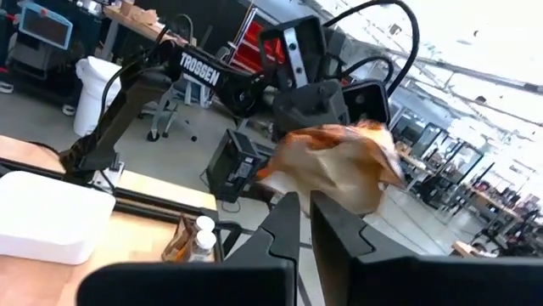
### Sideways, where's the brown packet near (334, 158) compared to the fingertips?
19 millimeters right

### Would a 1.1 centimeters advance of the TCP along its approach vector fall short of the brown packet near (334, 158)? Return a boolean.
true

